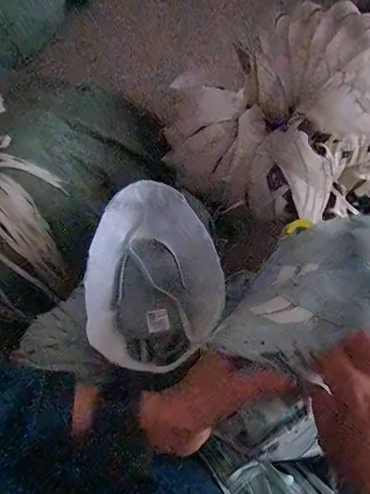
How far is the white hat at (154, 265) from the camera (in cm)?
49.9
